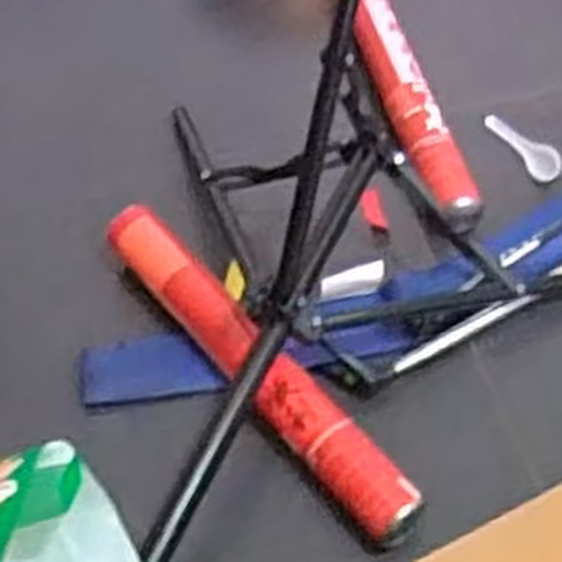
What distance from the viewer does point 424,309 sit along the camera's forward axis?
98.7cm

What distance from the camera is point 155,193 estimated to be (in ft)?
4.131

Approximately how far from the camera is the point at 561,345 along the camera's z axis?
0.987 m

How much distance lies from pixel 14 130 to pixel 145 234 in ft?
1.079

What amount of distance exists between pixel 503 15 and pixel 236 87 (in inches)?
13.44

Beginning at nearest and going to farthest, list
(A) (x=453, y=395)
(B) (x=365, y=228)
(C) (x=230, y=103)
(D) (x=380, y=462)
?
(D) (x=380, y=462)
(A) (x=453, y=395)
(B) (x=365, y=228)
(C) (x=230, y=103)

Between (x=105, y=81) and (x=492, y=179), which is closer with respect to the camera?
(x=492, y=179)

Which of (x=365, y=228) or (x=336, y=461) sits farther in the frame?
(x=365, y=228)

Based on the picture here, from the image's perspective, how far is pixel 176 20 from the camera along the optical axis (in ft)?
4.427

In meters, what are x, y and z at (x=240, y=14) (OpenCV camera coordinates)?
(-0.048, -0.317, 1.340)

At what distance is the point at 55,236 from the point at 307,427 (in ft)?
1.474

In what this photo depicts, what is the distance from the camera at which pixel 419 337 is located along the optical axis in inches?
38.47

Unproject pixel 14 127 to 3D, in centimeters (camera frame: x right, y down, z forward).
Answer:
(-29.3, -17.0, 126.0)

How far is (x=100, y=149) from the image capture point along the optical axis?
1272 mm

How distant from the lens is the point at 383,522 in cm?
83.9

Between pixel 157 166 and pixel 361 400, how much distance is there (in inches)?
17.12

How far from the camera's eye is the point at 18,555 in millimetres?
610

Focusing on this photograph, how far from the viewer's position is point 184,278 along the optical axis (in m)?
0.981

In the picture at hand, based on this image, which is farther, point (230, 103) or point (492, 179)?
point (230, 103)

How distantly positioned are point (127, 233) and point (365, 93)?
318mm

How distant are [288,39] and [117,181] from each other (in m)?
0.255

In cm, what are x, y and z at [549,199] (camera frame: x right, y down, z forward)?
(26.2, -8.0, 109.7)

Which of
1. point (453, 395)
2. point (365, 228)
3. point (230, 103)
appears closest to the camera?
point (453, 395)
